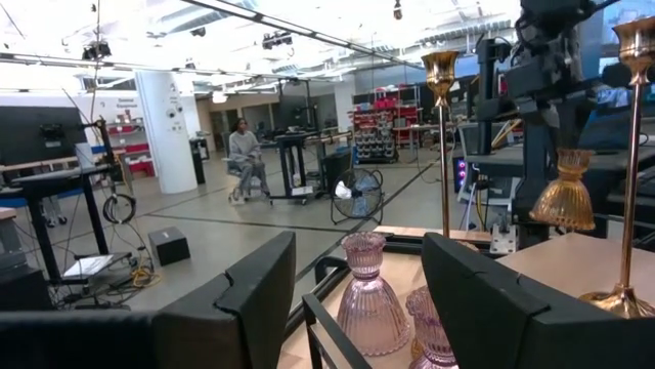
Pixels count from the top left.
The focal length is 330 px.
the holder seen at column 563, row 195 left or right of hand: right
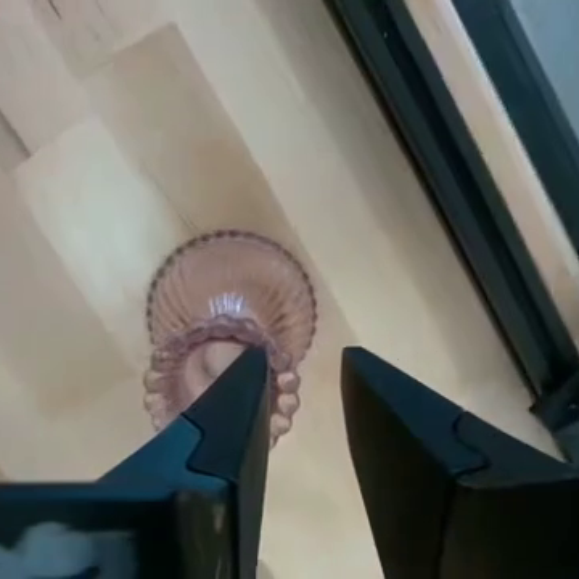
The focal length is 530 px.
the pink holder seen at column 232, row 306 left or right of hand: left
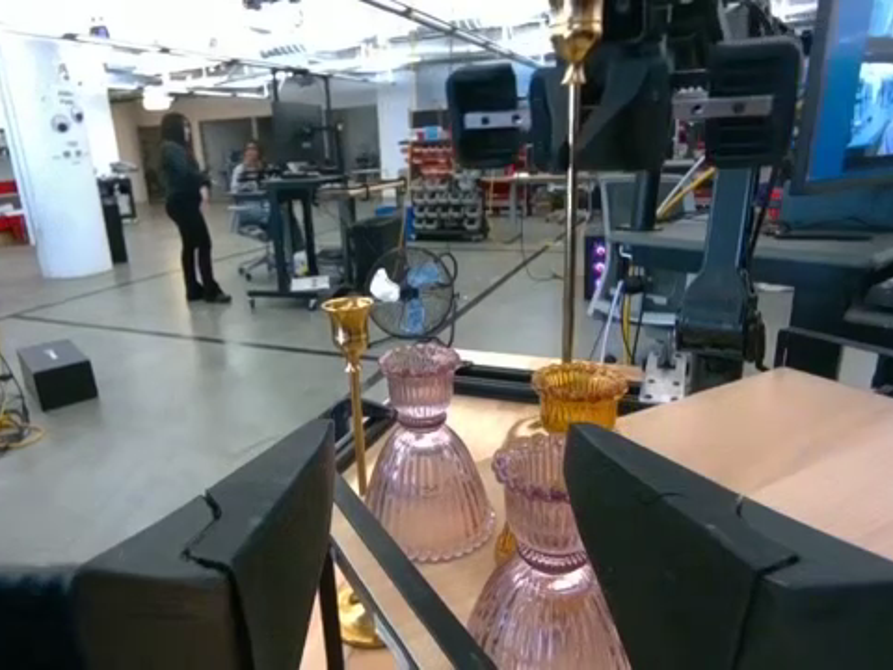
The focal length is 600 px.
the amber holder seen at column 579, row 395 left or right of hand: right
